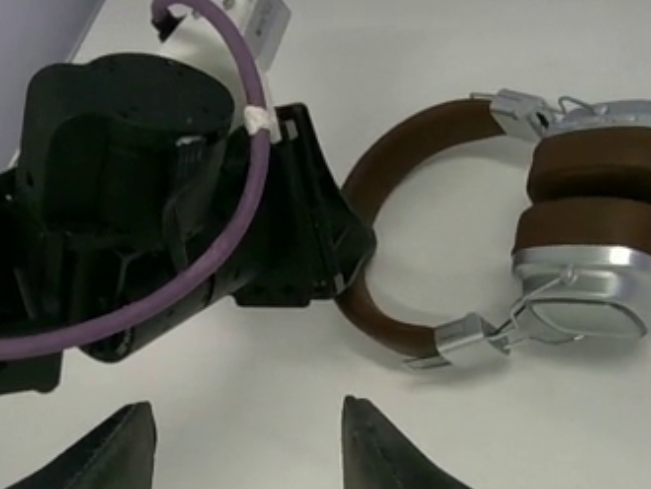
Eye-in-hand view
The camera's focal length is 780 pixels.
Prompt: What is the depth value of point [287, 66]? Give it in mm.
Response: Approximately 593 millimetres

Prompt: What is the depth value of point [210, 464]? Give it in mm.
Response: Approximately 466 millimetres

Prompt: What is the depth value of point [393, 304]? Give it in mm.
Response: Approximately 455 millimetres

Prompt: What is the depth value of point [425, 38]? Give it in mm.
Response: Approximately 536 millimetres

